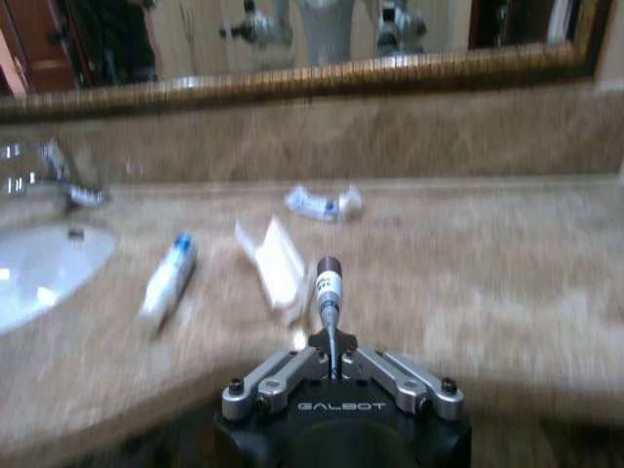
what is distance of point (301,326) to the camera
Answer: 0.385 m
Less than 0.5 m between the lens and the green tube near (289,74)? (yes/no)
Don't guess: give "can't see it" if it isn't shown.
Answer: can't see it
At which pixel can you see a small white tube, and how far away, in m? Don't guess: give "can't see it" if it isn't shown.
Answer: (327,278), 0.242 m
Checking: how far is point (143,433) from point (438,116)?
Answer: 0.579 m
